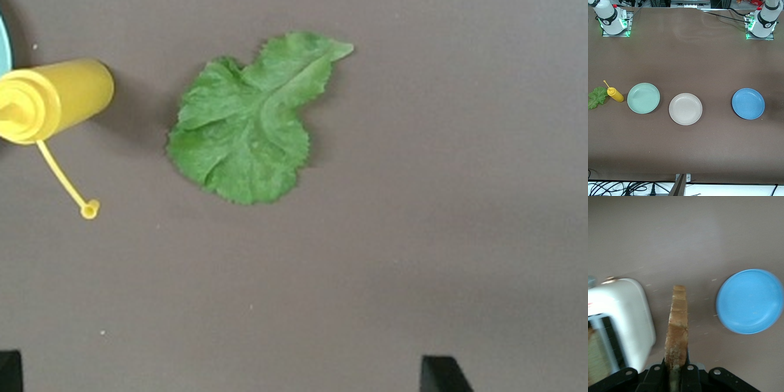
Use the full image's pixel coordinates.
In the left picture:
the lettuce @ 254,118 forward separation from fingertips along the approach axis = 0.390 m
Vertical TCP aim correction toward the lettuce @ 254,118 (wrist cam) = up
